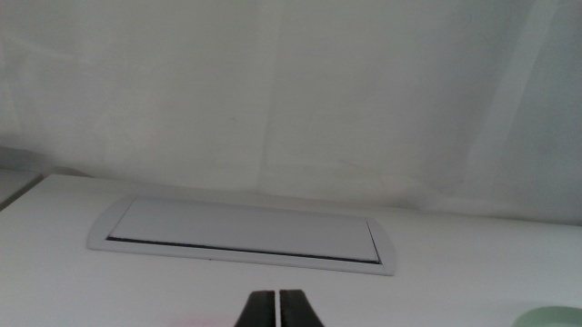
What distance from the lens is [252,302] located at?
88 millimetres

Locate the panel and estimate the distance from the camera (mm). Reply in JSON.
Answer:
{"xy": [245, 231], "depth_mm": 496}

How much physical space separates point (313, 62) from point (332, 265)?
0.799ft

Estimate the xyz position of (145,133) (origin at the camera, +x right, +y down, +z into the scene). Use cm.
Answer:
(-19.4, -4.2, 55.5)

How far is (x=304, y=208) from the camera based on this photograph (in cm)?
56.8

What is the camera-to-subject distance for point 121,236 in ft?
1.49

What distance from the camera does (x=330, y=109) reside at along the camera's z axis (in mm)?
536

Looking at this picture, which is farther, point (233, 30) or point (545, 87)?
point (545, 87)

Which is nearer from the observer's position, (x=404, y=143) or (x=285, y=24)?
(x=285, y=24)

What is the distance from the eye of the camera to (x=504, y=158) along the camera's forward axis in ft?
1.88

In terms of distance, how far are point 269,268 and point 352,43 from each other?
0.922 feet

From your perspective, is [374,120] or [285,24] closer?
[285,24]

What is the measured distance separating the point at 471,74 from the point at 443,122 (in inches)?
2.70

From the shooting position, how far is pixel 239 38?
1.616 ft

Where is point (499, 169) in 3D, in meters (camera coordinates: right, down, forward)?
(0.294, 0.008, 0.581)

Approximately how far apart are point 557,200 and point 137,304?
1.915 feet

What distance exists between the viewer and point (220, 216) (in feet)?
1.71

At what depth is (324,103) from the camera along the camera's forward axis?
0.53 meters
